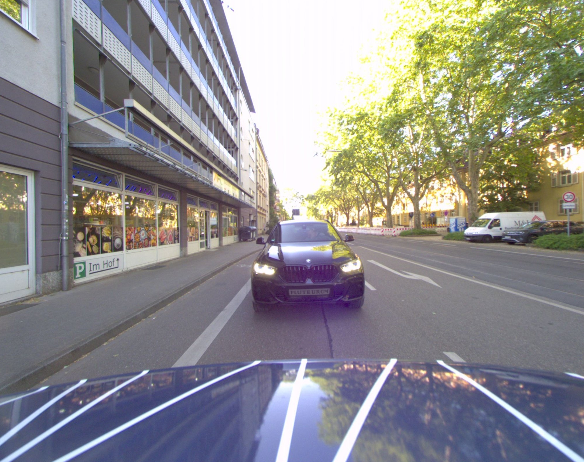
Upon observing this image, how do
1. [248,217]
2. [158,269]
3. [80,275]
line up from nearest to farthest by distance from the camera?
[80,275]
[158,269]
[248,217]

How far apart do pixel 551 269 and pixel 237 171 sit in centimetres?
2225

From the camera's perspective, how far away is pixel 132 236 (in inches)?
339

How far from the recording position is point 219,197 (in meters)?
14.8

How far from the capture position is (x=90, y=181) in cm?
789

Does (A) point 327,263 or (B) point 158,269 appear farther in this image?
(B) point 158,269

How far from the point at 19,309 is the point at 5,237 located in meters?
1.31

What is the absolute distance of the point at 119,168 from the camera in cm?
770

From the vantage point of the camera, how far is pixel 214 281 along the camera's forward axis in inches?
333

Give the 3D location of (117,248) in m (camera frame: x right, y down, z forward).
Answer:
(-5.03, 0.51, 7.98)

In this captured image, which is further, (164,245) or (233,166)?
(233,166)

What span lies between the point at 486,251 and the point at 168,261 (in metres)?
16.1

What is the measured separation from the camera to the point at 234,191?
55.7 ft

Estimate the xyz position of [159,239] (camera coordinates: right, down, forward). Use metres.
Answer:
(-5.01, 0.32, 10.36)

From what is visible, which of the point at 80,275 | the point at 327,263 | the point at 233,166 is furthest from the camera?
the point at 233,166

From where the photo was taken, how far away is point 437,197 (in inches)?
1932

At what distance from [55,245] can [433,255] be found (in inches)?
551

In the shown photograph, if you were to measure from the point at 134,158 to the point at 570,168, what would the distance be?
3718 centimetres

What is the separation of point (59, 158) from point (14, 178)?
885mm

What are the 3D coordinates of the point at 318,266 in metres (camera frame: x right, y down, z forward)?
(0.43, 0.55, 4.10)

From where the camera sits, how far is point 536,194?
2894cm

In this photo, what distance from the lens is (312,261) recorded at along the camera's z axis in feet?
14.7
